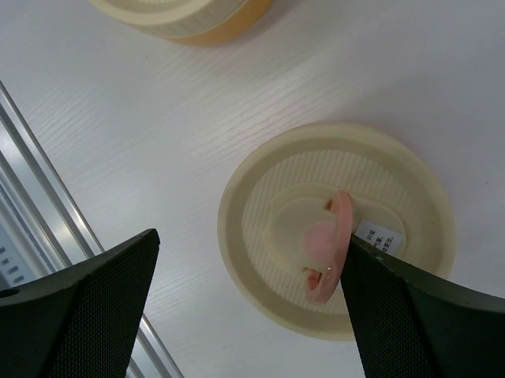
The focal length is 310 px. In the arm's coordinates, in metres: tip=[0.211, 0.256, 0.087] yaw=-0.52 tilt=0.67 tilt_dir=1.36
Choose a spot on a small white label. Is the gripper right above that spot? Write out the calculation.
Small white label: pixel (384, 239)
Going straight down, the gripper lands at: (252, 221)
Error right in the image ≈ 0.066 m
Error up in the image ≈ 0.000 m
Image right, in the arm's axes = (cos(yaw), sin(yaw)) = (cos(-0.52), sin(-0.52)) = (0.868, -0.497)
Image up, in the arm's axes = (-sin(yaw), cos(yaw)) = (0.497, 0.868)
Move = error right · image right + error up · image up = 0.066 · (0.868, -0.497) + 0.000 · (0.497, 0.868) = (0.057, -0.033) m
Goal = tip + move = (0.211, 0.256) + (0.057, -0.033) = (0.268, 0.223) m
Distance to move = √(0.057² + (-0.033)²) = 0.066 m
Lined up (within 0.02 m)? 0.066 ≥ 0.02, so no
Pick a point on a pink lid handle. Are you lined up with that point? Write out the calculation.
Pink lid handle: pixel (327, 239)
Going straight down, the gripper lands at: (252, 221)
Error right in the image ≈ 0.039 m
Error up in the image ≈ -0.004 m
Image right, in the arm's axes = (cos(yaw), sin(yaw)) = (cos(-0.52), sin(-0.52)) = (0.868, -0.497)
Image up, in the arm's axes = (-sin(yaw), cos(yaw)) = (0.497, 0.868)
Move = error right · image right + error up · image up = 0.039 · (0.868, -0.497) + (-0.004) · (0.497, 0.868) = (0.032, -0.023) m
Goal = tip + move = (0.211, 0.256) + (0.032, -0.023) = (0.243, 0.233) m
Distance to move = √(0.032² + (-0.023)²) = 0.039 m
Lined up (within 0.02 m)? 0.039 ≥ 0.02, so no
